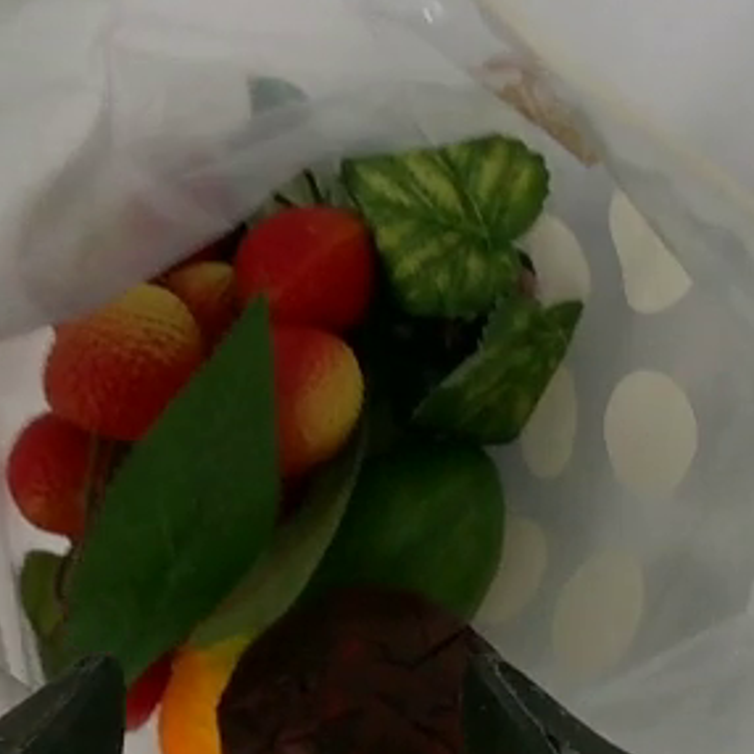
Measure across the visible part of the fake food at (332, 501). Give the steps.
Actual span ≈ 12.4 cm
Edges: (27, 426), (498, 543)
Span in the image = √((498 - 27)² + (543 - 426)²) = 485 px
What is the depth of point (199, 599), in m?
0.214
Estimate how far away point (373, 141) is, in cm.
27.3
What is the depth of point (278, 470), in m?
0.213
